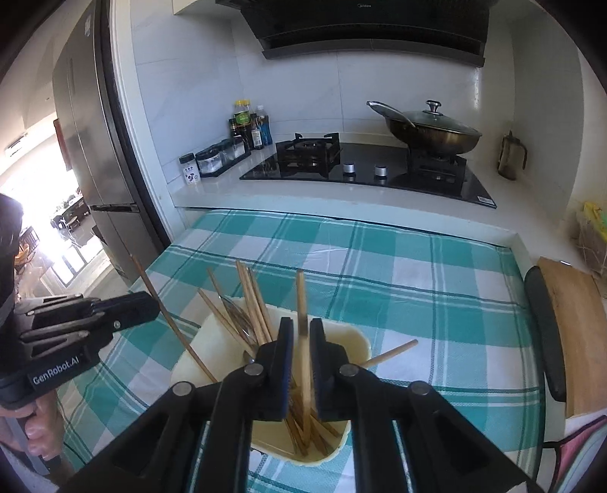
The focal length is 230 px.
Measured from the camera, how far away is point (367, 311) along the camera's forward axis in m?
0.352

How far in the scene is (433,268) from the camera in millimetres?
398

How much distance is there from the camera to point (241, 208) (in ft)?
2.080

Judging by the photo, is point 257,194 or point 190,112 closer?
point 257,194

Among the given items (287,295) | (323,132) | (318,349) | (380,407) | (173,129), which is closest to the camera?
(380,407)

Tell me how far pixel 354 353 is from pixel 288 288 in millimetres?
233

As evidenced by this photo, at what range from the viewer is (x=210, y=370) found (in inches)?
8.56

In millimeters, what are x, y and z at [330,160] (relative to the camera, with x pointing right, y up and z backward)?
(103, 338, -716)

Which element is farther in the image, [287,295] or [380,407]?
[287,295]

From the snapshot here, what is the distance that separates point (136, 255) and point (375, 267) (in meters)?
1.221

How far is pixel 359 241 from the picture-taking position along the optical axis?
0.477 metres

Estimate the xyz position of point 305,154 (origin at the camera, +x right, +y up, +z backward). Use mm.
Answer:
(21, 356, -715)

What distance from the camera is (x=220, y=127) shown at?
84.9cm

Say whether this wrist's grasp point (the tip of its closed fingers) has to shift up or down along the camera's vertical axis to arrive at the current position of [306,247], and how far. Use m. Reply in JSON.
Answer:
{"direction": "up", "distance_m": 0.067}

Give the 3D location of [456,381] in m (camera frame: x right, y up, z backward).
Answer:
(0.217, -0.164, -0.237)

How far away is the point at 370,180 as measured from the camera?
56.3 cm

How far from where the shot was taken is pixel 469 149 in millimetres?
489

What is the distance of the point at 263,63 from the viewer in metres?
0.774

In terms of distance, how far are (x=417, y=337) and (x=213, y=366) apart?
0.281 meters

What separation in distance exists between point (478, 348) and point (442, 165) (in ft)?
1.735

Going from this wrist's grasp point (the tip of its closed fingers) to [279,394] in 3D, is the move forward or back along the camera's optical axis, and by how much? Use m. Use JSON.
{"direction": "back", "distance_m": 0.059}

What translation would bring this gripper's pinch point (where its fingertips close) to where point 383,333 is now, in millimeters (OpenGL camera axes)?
(123, -69, -190)

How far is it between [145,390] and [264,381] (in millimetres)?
350

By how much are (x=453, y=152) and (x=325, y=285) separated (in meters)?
0.535

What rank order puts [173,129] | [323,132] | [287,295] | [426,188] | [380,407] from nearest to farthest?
[380,407] → [287,295] → [426,188] → [173,129] → [323,132]

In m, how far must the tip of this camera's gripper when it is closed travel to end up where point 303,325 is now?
0.004

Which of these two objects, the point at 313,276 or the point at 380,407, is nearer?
the point at 380,407
